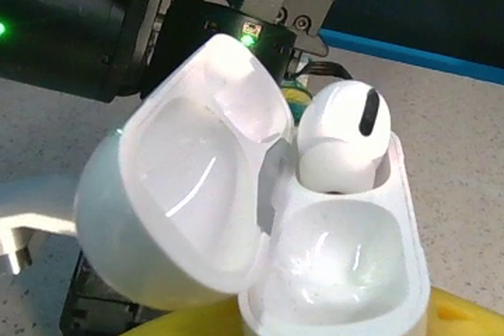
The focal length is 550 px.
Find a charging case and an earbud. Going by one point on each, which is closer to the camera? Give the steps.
Charging case: pixel (198, 214), depth ≈ 5.9 cm
Earbud: pixel (347, 123), depth ≈ 8.4 cm
Comparison: 5.9 < 8.4
Closer to the camera: charging case
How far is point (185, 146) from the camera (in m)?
0.065
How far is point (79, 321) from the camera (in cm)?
20.4
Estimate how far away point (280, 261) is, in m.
0.062
